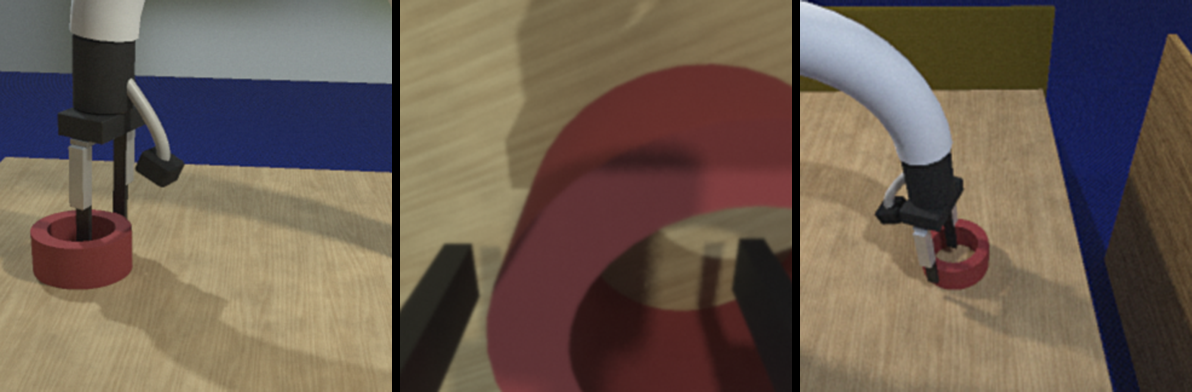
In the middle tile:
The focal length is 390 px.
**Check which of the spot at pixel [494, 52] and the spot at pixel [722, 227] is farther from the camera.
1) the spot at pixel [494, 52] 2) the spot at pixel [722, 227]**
2

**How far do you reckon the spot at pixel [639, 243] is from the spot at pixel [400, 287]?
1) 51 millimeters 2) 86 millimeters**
2

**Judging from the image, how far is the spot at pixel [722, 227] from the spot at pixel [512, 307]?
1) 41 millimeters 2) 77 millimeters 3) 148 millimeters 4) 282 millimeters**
2

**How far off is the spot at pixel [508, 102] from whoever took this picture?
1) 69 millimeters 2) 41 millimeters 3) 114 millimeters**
3

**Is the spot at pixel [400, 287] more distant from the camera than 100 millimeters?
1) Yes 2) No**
1

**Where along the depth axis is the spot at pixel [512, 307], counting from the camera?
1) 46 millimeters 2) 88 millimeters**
2

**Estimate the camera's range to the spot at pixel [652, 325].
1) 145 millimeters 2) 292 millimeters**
1

